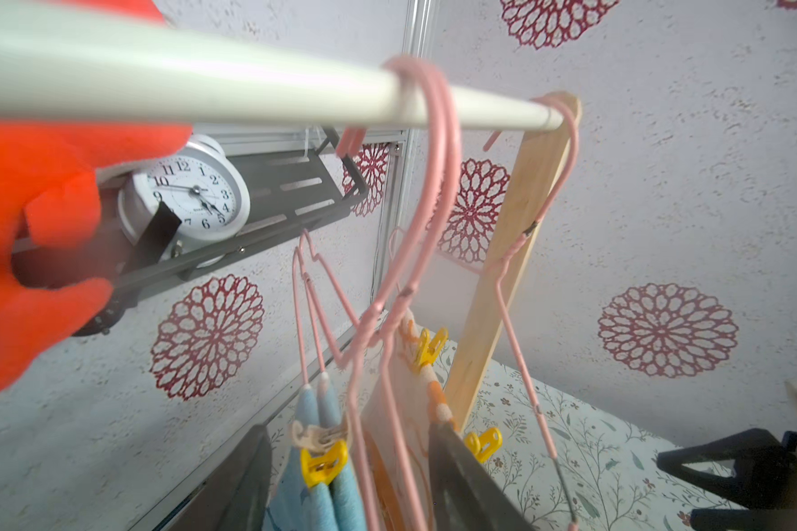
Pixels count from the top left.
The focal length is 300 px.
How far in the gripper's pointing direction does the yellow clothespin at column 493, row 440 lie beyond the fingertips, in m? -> 0.080
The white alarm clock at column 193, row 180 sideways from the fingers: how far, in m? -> left by 0.126
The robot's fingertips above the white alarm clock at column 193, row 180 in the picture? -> no
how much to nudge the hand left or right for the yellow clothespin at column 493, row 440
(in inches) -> right by 3.9
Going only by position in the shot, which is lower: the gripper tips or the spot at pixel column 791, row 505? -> the spot at pixel column 791, row 505
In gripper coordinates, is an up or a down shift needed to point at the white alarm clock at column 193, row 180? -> up
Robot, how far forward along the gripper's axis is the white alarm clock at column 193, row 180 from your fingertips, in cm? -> 17.5
